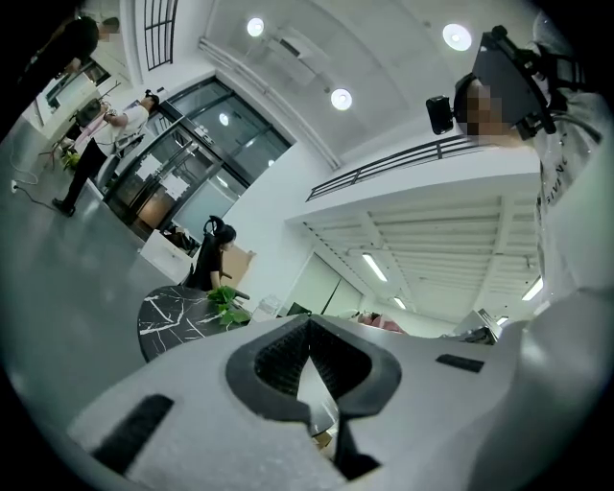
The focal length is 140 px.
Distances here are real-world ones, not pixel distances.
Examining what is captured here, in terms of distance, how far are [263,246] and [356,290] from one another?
413.3 centimetres

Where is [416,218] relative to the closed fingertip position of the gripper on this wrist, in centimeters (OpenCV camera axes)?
(160.6, -44.1, 172.9)

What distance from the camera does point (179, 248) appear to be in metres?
2.156

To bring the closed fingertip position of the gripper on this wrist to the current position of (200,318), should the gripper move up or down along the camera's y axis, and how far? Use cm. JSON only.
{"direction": "down", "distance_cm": 21.0}

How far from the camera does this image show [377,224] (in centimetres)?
245.1

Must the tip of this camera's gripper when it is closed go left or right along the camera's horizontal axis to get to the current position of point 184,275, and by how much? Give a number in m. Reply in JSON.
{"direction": "left", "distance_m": 2.190}

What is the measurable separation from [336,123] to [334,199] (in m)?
2.848

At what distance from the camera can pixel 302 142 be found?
151.70 inches

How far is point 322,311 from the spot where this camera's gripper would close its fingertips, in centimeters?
497.2

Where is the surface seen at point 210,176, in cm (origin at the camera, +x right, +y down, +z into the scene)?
(-228.7, -158.8, 285.7)

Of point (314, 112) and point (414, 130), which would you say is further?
point (314, 112)

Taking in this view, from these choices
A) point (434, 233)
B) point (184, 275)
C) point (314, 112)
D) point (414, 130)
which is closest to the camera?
point (434, 233)

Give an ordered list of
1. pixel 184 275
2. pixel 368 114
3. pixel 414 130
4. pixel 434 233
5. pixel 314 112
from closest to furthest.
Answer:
pixel 434 233 → pixel 184 275 → pixel 414 130 → pixel 368 114 → pixel 314 112

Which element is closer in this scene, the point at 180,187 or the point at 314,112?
the point at 180,187

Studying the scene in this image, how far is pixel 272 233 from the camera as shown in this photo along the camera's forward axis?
3.480 metres

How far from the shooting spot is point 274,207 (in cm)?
347.9

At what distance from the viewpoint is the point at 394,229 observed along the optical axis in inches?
90.18

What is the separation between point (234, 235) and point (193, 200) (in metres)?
2.563

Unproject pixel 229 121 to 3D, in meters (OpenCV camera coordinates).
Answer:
(-2.151, -3.397, 2.986)

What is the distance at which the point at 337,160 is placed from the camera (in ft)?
13.362

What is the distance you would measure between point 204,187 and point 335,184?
121.34 inches

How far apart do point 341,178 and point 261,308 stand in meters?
3.361

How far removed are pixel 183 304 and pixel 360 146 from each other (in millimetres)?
4726

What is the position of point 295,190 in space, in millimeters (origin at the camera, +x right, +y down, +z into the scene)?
(-325, -1469, 3793)

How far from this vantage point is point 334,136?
370.7cm

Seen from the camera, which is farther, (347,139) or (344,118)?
(347,139)

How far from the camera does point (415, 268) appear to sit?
2.791 m
